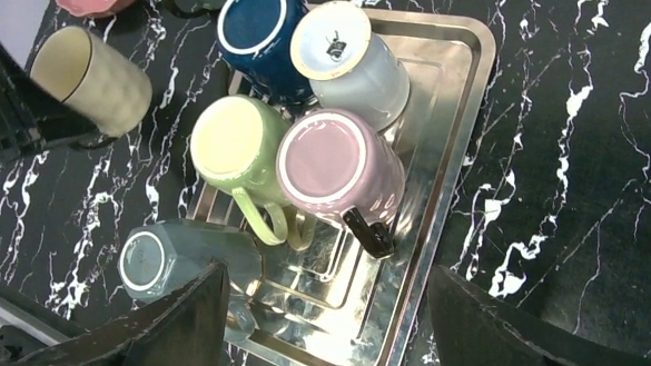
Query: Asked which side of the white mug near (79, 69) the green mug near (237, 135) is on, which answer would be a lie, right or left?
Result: left
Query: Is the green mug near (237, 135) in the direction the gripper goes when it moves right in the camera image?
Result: no
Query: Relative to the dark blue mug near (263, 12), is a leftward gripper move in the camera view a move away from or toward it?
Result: toward
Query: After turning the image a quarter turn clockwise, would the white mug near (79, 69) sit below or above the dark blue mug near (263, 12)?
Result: above
